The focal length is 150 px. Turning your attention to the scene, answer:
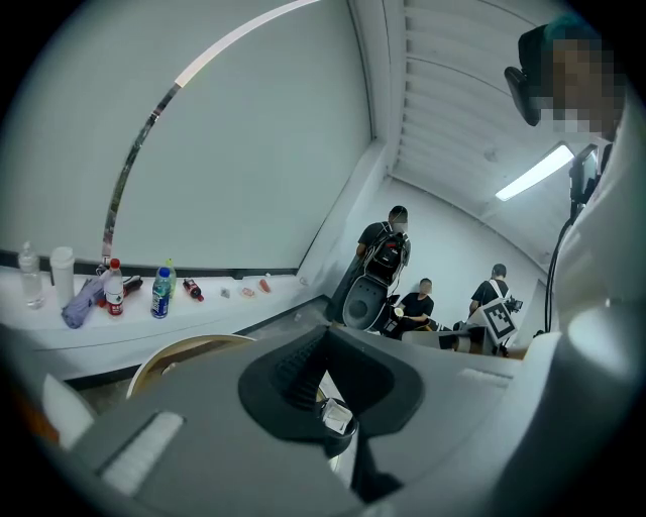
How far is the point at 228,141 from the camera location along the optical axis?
0.528m

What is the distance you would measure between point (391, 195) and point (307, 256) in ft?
6.368

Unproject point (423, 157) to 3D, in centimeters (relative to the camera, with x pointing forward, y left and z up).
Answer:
(192.0, -156.7, 153.2)

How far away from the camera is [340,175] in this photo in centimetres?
159.7

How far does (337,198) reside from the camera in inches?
73.05

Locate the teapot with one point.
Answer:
(336,418)

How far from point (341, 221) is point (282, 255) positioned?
2.795ft

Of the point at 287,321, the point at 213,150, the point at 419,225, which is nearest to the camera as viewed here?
the point at 213,150

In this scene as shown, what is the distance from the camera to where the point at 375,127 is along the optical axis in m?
1.594

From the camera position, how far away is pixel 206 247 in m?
0.699

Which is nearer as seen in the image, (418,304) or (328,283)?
(418,304)

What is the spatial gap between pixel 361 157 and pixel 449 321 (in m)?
3.049

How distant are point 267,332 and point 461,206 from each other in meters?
3.479

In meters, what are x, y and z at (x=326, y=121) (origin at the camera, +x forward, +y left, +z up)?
(0.954, -0.018, 1.015)

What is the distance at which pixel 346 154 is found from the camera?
57.93 inches

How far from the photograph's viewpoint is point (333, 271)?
2552 millimetres

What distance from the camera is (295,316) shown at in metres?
1.713

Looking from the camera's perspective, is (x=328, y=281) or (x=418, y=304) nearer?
(x=418, y=304)
